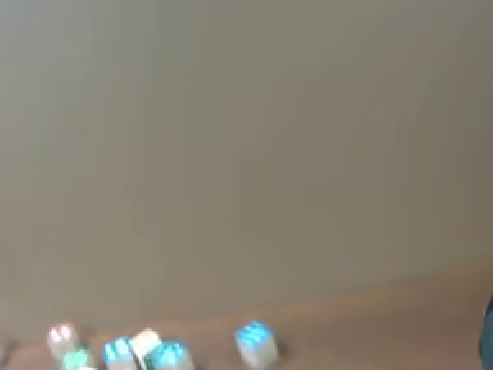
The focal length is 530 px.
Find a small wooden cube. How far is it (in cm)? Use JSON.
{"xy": [254, 338], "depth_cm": 57.6}
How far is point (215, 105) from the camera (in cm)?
64.0
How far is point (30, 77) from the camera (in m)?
0.671
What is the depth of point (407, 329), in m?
0.563
